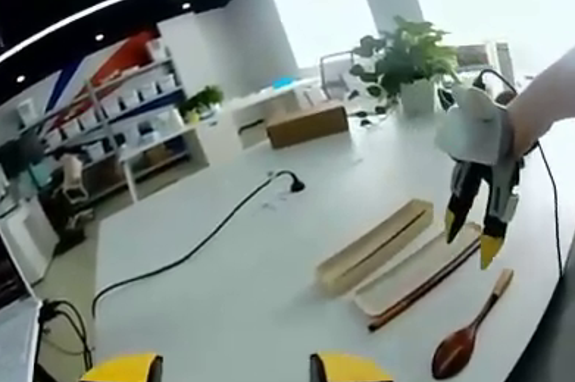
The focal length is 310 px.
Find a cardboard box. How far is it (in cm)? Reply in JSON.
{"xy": [294, 128], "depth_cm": 110.3}
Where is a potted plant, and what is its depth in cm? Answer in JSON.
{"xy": [409, 56], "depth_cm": 89.5}
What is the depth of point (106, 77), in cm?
457.0
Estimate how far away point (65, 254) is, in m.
3.419
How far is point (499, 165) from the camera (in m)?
0.250
